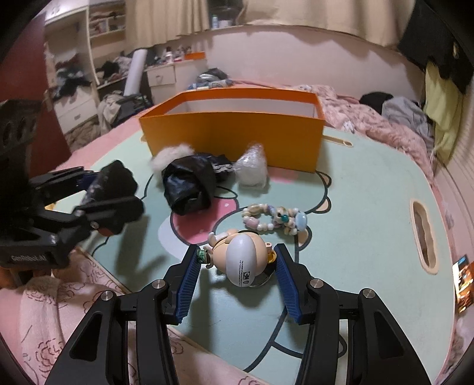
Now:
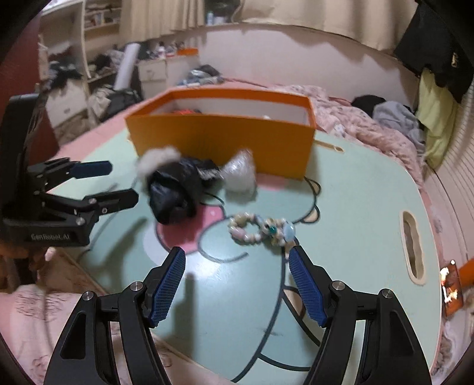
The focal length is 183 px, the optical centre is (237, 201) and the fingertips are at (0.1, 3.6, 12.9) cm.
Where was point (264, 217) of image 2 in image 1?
[276, 207]
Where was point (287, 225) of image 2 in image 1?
[299, 215]
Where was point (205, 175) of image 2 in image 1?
[219, 168]
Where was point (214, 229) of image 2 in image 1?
[228, 220]
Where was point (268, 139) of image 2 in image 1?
[278, 134]
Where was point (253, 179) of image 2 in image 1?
[265, 173]
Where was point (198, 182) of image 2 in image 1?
[211, 175]
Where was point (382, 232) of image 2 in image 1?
[392, 222]
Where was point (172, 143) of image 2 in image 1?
[186, 140]
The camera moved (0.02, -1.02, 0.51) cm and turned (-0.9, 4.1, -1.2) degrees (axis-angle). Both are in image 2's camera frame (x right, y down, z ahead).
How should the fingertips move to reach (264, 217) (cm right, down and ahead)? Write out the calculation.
In image 1: (276, 207)
Lens distortion: small
Corrected for the turn = (276, 207) rotated by (0.9, -4.1, 1.2) degrees = (262, 205)
Disparity in y = 205 - 217 = -12 px
Pixels from centre = 205 - 201 = 4 px
Depth = (focal length × move down - pixels from centre × move ahead) / disparity = (183 × (-1.02) - 4 × 0.51) / (-12) = (-186.66 - 2.04) / (-12) = -188.7 / (-12) = 15.7 cm
Right of the camera = (x - centre x) × depth / focal length = (264 - 237) × 15.7 / 183 = 2.3 cm
Down from the camera = (y - centre y) × depth / focal length = (217 - 201) × 15.7 / 183 = 1.4 cm
Offset = (right, down, depth) - fingertips = (2.3, 1.4, 15.7) - (0.1, 3.6, 12.9) = (2.2, -2.2, 2.8) cm
Between the fingers? no
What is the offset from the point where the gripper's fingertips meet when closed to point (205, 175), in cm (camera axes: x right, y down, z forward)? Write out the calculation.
In image 1: (219, 168)
Lens distortion: too large to triangulate
Depth ≈ 17.0 cm
Right of the camera = (x - centre x) × depth / focal length = (205 - 237) × 17.0 / 183 = -3.0 cm
Down from the camera = (y - centre y) × depth / focal length = (175 - 201) × 17.0 / 183 = -2.4 cm
Offset = (right, down, depth) - fingertips = (-3.0, -2.4, 17.0) - (0.1, 3.6, 12.9) = (-3.1, -6.0, 4.1) cm
Between the fingers? no
